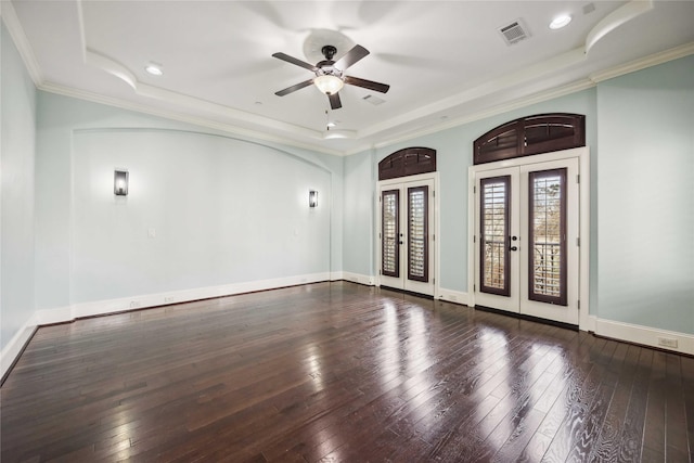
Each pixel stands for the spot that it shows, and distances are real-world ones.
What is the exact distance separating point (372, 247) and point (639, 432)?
5163mm

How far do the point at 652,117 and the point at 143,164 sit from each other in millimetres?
6962

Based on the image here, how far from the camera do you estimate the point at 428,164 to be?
18.8 feet

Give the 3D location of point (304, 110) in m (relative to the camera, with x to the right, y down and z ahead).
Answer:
(-0.75, -2.14, 5.18)

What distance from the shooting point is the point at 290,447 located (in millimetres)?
1818

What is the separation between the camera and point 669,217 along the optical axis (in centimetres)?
327

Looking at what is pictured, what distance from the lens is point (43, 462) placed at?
169 cm

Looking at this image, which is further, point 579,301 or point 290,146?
point 290,146

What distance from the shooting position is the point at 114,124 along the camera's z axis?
4445 millimetres

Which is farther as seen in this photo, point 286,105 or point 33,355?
point 286,105

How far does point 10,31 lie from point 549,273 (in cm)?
667

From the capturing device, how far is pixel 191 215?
529cm

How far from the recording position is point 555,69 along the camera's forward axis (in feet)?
11.9

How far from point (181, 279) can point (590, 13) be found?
6488 millimetres

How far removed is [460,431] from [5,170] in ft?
14.5

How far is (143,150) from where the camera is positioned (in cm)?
480

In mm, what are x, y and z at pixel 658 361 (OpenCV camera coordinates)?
(3188, 1330, 3006)

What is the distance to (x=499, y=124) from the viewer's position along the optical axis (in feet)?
15.5

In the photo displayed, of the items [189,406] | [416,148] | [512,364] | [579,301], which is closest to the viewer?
[189,406]

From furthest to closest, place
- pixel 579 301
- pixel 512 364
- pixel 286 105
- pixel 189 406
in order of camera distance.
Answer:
pixel 286 105
pixel 579 301
pixel 512 364
pixel 189 406

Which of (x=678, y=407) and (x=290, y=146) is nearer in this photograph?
(x=678, y=407)

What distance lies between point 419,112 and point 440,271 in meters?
2.91

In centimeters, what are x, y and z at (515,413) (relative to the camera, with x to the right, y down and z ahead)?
(124, 134, 216)
